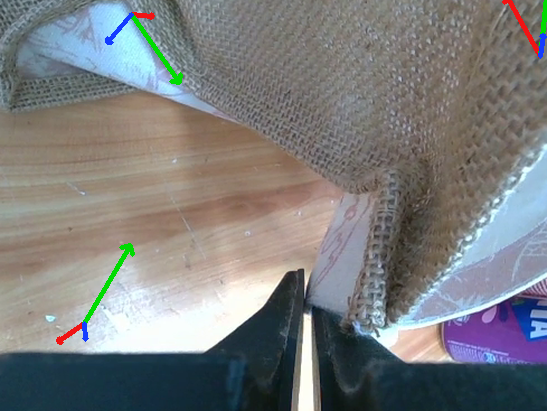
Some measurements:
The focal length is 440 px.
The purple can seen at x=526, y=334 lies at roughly 300 mm from the camera.
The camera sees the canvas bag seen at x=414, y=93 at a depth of 104 mm.
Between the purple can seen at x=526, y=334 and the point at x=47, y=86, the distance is 329 mm.
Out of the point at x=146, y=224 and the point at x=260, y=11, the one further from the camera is the point at x=146, y=224.
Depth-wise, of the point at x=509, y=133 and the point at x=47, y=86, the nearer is the point at x=509, y=133.
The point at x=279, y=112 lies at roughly 139 mm from the camera.
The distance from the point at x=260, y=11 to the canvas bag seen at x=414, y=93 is 52 mm.
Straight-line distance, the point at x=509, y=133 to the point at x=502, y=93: 8 mm.
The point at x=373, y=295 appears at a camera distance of 95 mm.
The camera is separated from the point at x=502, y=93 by 77 mm.
